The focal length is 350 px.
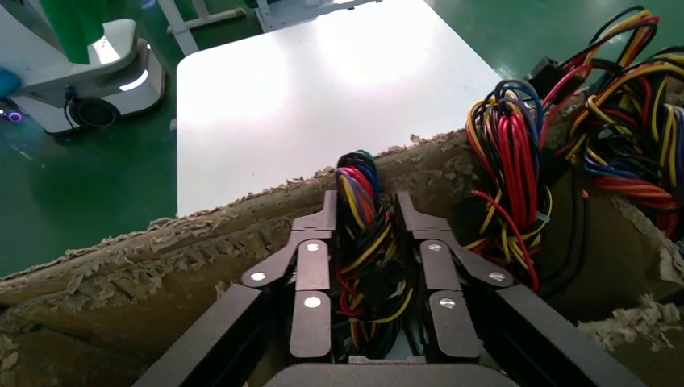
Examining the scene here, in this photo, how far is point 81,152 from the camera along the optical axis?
165.4 cm

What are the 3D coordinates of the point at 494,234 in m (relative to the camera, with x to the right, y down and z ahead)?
(0.070, 0.017, 0.164)

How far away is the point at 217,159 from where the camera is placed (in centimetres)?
60.2

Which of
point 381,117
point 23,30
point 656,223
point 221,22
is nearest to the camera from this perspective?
point 656,223

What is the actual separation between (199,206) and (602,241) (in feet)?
1.70

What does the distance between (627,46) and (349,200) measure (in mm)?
141

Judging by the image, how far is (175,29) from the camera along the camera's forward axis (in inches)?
50.17

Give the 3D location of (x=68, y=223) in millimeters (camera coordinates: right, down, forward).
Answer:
(-1110, 106, 1404)

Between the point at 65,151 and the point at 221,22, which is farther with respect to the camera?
the point at 221,22

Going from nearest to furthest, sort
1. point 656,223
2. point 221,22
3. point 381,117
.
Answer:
point 656,223 → point 381,117 → point 221,22

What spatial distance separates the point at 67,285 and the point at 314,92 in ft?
1.81

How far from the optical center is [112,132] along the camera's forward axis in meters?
1.70

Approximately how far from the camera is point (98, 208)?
1.42 metres

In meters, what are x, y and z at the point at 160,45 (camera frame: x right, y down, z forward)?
(-1.127, -0.929, 2.134)

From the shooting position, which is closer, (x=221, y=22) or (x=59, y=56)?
(x=59, y=56)

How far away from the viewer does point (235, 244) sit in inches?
6.75

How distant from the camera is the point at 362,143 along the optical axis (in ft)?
1.86

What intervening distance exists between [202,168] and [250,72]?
26.5 cm

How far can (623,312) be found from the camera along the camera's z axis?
14.2 centimetres

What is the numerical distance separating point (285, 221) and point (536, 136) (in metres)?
0.12

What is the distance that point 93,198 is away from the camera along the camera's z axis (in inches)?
57.49

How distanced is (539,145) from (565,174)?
37mm
